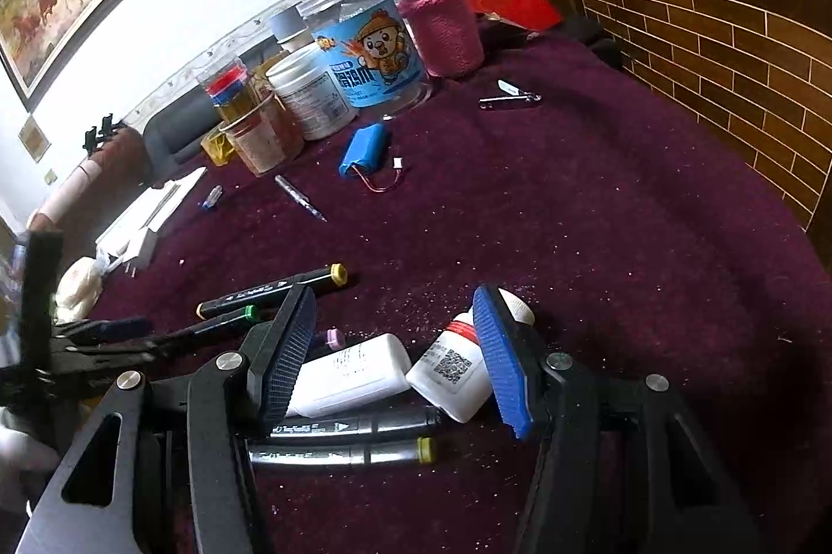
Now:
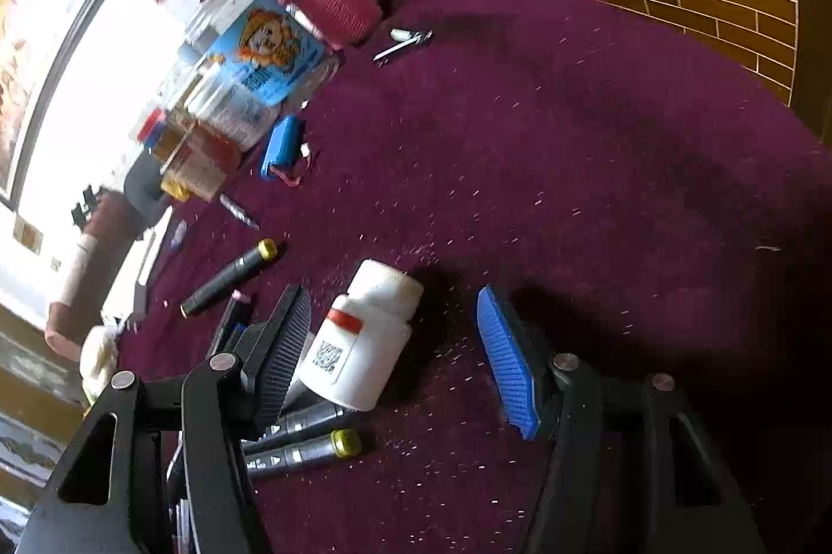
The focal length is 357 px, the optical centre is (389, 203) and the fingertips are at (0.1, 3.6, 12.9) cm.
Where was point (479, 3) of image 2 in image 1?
[595, 88]
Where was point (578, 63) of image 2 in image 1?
[676, 171]
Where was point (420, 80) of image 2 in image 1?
[528, 137]
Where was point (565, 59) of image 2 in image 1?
[663, 162]
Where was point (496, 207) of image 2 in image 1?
[595, 268]
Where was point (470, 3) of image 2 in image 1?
[586, 84]
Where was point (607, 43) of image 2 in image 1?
[699, 161]
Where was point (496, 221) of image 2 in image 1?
[594, 281]
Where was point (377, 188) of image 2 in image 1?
[477, 221]
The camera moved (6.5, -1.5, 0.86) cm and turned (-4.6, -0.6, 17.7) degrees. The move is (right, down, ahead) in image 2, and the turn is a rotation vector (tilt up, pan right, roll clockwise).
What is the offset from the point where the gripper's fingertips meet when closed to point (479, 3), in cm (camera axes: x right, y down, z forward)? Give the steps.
Same point in image 1: (595, 88)
Lens distortion: too large to triangulate
Depth by eye ~ 23.4 cm
Right of the camera ~ 6.8 cm
Down from the camera ~ -15.2 cm
From the fingertips = (right, down, depth) - fingertips = (6.8, -15.2, 23.4) - (0.1, 3.6, 12.9) = (6.7, -18.8, 10.5) cm
Between the fingers? no
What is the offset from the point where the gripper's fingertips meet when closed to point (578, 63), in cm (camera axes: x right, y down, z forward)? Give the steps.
Same point in image 1: (676, 171)
Lens distortion: too large to triangulate
Depth by eye ~ 15.2 cm
Right of the camera ~ 9.5 cm
Down from the camera ~ -7.0 cm
From the fingertips = (right, down, depth) - fingertips = (9.5, -7.0, 15.2) - (0.1, 3.6, 12.9) = (9.4, -10.6, 2.3) cm
Between the fingers? no
